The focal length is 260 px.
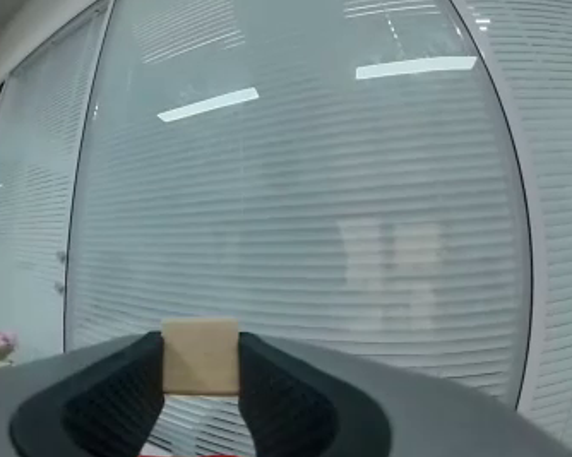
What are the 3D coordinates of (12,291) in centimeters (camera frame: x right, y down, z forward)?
(-102.4, 28.6, 62.6)

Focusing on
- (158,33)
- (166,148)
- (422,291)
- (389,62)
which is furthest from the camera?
(158,33)

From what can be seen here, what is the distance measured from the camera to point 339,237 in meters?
0.477

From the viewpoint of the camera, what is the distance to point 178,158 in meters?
0.556

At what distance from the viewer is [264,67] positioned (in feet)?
1.777

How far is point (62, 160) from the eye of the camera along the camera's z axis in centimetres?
64.6

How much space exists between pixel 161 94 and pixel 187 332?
701 mm

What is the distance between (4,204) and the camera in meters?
0.707

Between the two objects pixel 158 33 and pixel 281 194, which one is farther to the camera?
pixel 158 33

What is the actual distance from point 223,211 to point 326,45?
438 mm

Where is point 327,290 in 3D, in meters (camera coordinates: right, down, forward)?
(0.076, 0.108, 0.470)

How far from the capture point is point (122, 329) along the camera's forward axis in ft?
1.740

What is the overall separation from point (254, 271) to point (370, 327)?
0.230 m

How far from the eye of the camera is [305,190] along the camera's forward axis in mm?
497

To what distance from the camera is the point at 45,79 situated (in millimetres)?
765

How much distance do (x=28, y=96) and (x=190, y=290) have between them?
1.402 metres

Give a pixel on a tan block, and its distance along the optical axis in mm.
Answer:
(202, 356), 99 mm

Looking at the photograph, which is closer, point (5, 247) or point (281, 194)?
point (281, 194)
